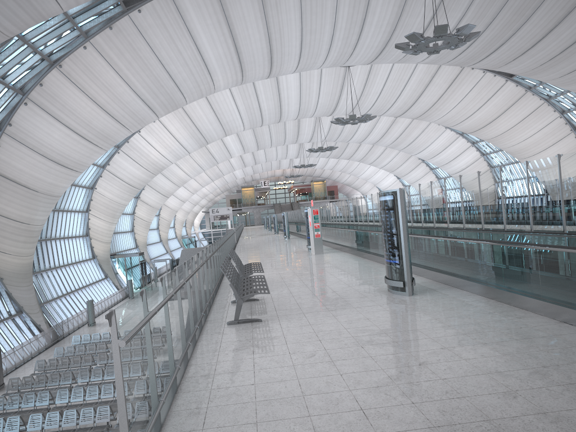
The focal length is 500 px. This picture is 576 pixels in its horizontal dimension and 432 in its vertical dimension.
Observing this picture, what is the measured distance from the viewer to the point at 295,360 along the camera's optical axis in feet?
17.8

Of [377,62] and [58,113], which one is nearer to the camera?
[58,113]

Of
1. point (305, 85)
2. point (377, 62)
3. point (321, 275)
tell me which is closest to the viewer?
point (321, 275)

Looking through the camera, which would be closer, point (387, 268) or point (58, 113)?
point (387, 268)

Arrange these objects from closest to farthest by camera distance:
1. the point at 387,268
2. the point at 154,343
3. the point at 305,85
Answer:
1. the point at 154,343
2. the point at 387,268
3. the point at 305,85

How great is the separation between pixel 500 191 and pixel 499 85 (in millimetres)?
40521

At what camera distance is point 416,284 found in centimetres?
991

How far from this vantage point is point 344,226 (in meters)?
26.1

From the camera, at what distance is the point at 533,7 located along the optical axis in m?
28.9

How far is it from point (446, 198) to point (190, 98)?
2375 cm

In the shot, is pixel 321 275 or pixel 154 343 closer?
pixel 154 343

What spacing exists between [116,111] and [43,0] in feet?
46.3

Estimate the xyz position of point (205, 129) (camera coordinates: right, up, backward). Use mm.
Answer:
(-7878, 8252, -47364)

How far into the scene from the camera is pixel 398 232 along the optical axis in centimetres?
874

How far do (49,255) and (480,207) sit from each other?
115 ft

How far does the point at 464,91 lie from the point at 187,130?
2648 centimetres

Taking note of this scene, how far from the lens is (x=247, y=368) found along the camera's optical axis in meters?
5.31

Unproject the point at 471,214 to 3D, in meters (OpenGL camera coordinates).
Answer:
(4.36, 0.03, -11.83)

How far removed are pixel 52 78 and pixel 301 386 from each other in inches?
1012

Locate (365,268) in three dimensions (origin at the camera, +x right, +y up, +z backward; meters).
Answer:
(2.07, -1.41, -13.33)

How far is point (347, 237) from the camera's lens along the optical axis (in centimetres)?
1911

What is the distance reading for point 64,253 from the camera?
4079 cm

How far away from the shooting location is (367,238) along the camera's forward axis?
632 inches
